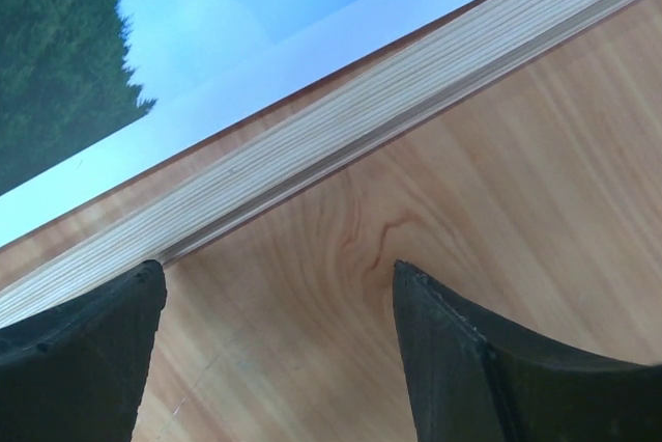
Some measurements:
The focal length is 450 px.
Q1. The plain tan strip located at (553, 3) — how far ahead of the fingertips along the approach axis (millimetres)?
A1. 54 millimetres

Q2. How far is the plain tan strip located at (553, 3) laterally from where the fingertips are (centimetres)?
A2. right 8.5 centimetres

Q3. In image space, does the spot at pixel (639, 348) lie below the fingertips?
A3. yes

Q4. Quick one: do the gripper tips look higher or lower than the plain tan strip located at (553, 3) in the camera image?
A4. lower

